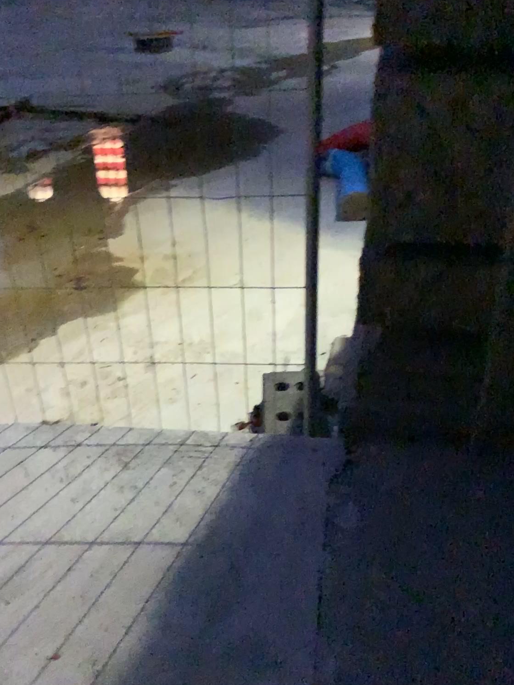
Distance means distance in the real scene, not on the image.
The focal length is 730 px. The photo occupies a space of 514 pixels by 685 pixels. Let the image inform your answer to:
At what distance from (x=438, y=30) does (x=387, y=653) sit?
1480 millimetres

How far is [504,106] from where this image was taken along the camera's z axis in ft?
6.08

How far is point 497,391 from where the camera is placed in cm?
218

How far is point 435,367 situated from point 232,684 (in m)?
1.14

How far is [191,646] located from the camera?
65.8 inches

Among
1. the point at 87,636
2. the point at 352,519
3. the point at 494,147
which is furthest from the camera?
the point at 352,519

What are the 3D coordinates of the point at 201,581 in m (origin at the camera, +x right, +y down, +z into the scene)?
(-0.14, 0.61, 1.84)

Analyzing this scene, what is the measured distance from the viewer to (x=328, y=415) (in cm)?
264

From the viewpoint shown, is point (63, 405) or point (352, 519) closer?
point (352, 519)

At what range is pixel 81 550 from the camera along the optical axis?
1.96m

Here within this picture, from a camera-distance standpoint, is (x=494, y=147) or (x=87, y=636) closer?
(x=87, y=636)

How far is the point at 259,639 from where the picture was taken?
168 centimetres

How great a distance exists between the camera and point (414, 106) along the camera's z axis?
190cm

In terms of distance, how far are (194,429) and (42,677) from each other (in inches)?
52.5

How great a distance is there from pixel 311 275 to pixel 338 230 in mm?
2005

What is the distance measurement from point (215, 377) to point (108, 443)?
2.56 ft

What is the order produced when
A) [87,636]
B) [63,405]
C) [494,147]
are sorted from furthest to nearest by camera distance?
1. [63,405]
2. [494,147]
3. [87,636]

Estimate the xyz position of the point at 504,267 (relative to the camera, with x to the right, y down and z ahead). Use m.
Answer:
(0.69, -0.21, 2.06)

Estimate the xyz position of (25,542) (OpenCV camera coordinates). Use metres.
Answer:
(-0.64, 0.55, 2.00)

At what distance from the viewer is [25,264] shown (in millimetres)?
4427

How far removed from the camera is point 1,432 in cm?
247

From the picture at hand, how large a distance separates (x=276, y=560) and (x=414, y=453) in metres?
0.62

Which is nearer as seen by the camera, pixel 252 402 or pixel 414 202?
pixel 414 202
